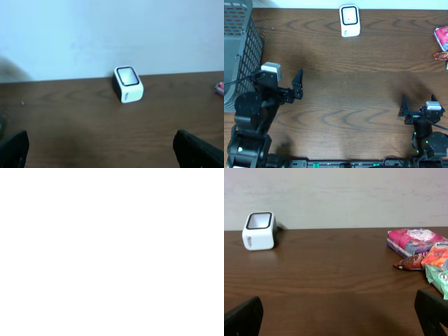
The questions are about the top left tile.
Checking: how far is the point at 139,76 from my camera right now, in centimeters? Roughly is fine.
72 centimeters
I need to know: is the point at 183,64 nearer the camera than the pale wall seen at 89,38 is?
no
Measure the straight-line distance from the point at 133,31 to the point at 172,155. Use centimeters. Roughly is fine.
43 centimeters
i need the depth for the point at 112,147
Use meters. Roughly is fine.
0.42 meters
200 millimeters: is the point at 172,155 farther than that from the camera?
yes
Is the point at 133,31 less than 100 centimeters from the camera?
yes
